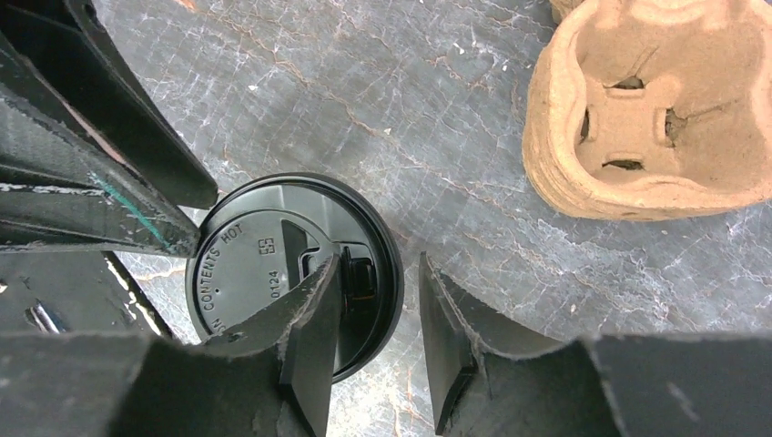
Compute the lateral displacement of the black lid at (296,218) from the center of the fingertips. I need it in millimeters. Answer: Left 32 mm.
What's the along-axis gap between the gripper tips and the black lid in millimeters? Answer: 15 mm.
